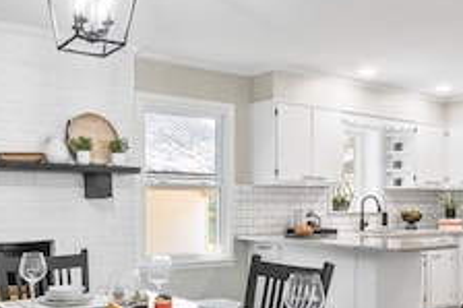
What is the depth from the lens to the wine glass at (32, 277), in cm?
245.7
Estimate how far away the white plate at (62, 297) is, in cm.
256.8
